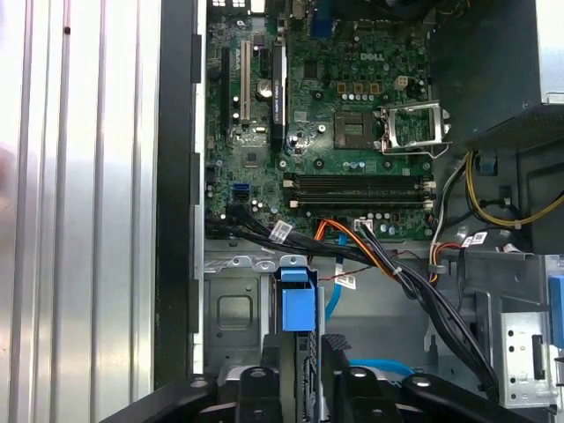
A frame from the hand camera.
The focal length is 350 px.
1. In a frame centered on the small blue latch at x=557, y=281 with image x pointing right, is the x coordinate of the blue bracket at x=298, y=290 positive or negative?
[1] positive
[2] negative
[2]
2. Which way in the image should the blue bracket at x=298, y=290 be dragged so it ends up nearer the small blue latch at x=557, y=281, left or right?
[1] right
[2] left
[1]
